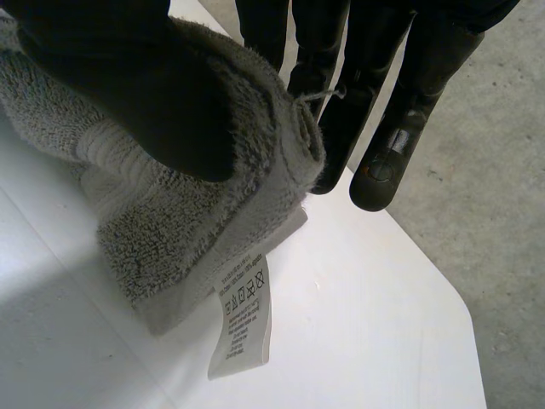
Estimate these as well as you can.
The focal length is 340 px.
What's farther from the viewpoint: the surface at (78, 343) or the surface at (343, 316)?
Answer: surface at (343, 316)
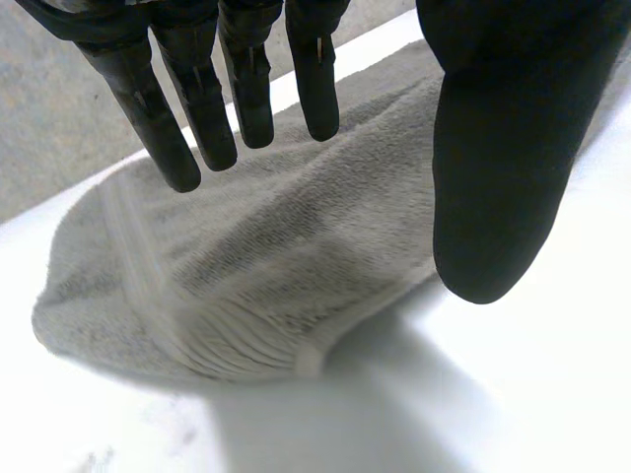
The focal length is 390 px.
What's farther from the viewpoint: the surface at (79, 107) or the surface at (280, 65)?
Answer: surface at (280, 65)
